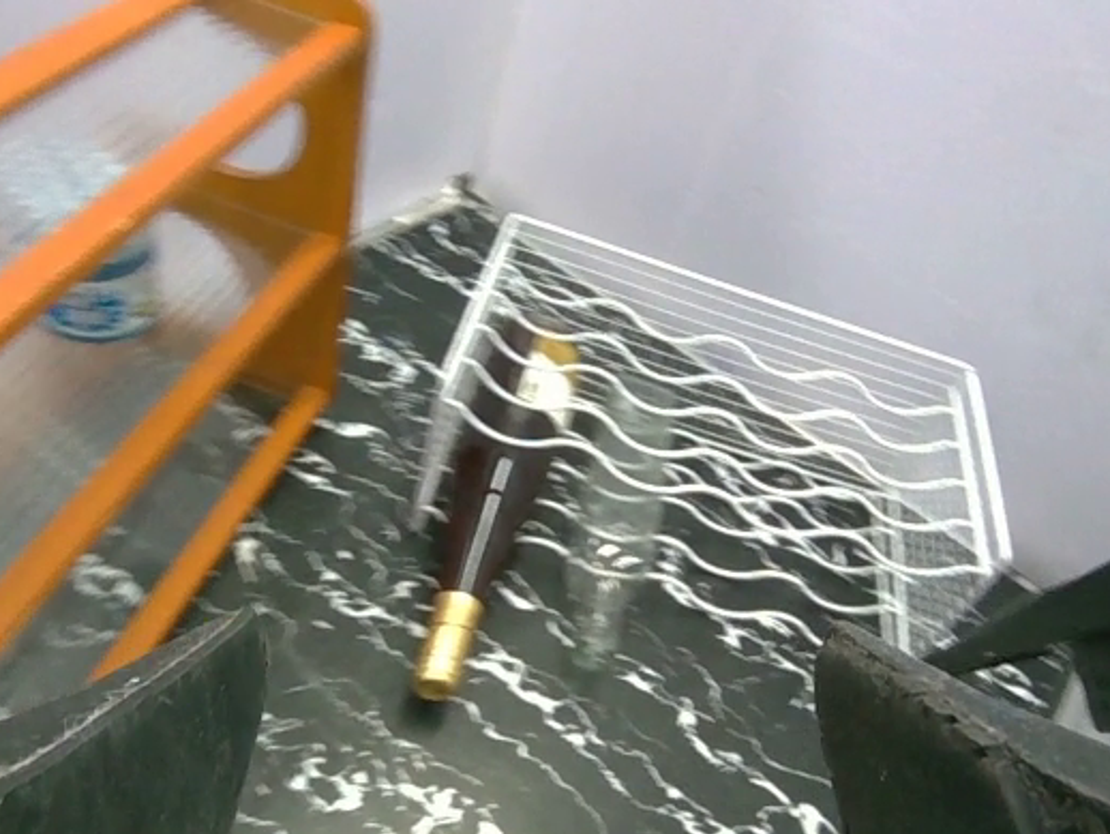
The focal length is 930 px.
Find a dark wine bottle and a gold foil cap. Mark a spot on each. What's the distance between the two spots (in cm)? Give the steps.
Dark wine bottle: at (498, 477), depth ≈ 62.8 cm
Gold foil cap: at (459, 609), depth ≈ 57.0 cm
Gap across the image ≈ 8.7 cm
Depth gap = 62.8 - 57.0 = 5.8 cm
Distance = √(gap across the image² + depth gap²) = √(8.7² + 5.8²) = 10.5 cm
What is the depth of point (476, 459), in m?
0.633
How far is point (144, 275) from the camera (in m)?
0.487
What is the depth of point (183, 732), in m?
0.117
